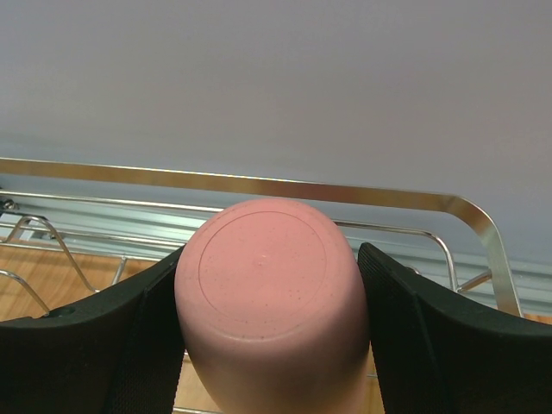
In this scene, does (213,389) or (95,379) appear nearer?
(95,379)

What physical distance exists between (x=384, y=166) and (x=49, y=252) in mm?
270

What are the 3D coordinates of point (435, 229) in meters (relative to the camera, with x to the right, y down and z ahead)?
(0.126, 0.017, 0.275)

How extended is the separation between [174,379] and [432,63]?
0.599 ft

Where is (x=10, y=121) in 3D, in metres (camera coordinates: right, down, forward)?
(-0.215, -0.070, 0.264)

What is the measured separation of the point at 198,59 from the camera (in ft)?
0.621

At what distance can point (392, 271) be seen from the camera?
0.372ft

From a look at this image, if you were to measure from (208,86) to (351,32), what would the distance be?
0.090 m

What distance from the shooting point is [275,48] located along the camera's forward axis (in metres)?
0.176

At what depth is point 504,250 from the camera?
0.141 metres

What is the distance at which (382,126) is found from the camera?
0.682 feet

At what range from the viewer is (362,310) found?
101mm

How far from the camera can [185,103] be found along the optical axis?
0.718 feet

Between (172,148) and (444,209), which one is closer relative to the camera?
(444,209)

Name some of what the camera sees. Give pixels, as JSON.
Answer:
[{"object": "rectangular silver wire dish rack", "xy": [259, 184]}]

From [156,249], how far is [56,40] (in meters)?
0.157

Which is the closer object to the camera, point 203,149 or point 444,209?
point 444,209

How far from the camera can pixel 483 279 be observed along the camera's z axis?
15.0cm
